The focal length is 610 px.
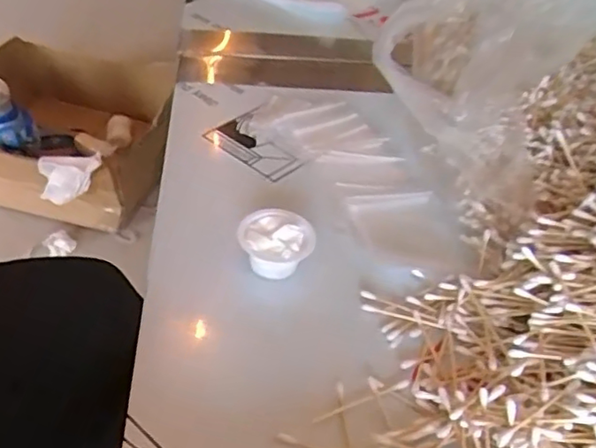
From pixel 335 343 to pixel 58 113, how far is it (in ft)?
3.82

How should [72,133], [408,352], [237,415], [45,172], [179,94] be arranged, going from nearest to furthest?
1. [237,415]
2. [408,352]
3. [179,94]
4. [45,172]
5. [72,133]

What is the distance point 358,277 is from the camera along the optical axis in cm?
44.5

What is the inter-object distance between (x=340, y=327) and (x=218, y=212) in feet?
0.45

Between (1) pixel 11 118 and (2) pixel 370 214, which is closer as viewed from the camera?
(2) pixel 370 214

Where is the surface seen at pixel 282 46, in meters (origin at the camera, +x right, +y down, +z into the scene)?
(-0.018, -0.202, 0.698)

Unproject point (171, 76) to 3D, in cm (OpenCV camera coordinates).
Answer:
(-24.9, -29.1, 119.7)

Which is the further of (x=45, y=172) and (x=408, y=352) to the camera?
(x=45, y=172)

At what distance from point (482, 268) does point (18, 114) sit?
2.951 feet

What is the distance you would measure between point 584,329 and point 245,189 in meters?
0.27

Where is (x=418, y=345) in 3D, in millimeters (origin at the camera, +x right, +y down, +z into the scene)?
(80, 80, 401)

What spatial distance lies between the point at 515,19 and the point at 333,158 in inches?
9.65

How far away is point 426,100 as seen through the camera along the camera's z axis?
49.9 cm

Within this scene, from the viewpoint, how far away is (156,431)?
1.118ft

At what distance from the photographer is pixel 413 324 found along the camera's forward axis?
1.354ft

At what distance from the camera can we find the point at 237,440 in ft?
1.13

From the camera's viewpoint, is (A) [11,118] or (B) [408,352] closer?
(B) [408,352]

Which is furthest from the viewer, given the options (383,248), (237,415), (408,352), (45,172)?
(45,172)

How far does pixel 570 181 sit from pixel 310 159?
21.1 centimetres

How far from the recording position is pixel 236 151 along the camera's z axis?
0.54m

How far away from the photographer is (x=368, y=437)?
346mm

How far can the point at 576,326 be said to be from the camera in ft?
1.26

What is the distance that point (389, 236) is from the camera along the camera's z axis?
0.48 metres
